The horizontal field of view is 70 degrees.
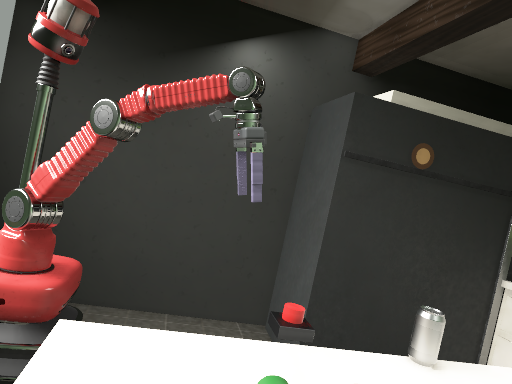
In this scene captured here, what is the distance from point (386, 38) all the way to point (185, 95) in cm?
234.5

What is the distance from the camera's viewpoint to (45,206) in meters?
1.112

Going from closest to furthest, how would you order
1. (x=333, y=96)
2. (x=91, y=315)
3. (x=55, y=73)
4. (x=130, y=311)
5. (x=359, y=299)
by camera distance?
(x=55, y=73) < (x=359, y=299) < (x=91, y=315) < (x=130, y=311) < (x=333, y=96)

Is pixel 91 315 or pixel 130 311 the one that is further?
pixel 130 311

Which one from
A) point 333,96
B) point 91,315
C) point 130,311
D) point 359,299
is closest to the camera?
point 359,299

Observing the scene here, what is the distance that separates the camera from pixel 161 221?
2992 mm

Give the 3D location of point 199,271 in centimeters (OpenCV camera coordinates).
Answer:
(-47.5, 66.8, 309.4)

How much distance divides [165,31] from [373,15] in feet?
5.240

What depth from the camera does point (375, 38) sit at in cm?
293.7

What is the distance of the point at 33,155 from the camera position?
4.107 ft

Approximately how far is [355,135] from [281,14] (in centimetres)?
134.9

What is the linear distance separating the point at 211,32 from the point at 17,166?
1799 millimetres

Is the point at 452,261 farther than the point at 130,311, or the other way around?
the point at 130,311

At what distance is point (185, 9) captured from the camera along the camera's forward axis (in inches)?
114.21

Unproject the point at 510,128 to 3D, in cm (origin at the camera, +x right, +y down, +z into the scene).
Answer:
(191.0, -47.6, 276.3)

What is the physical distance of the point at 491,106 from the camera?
11.783ft

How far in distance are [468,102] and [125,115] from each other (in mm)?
3547

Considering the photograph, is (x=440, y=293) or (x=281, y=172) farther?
(x=281, y=172)

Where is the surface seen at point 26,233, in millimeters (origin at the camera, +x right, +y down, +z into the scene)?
(-682, 123, 1094)

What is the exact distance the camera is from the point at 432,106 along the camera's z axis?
2.604 meters

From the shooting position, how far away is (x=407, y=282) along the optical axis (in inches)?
103.04

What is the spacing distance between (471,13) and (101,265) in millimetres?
2986

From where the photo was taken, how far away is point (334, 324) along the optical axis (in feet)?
8.260
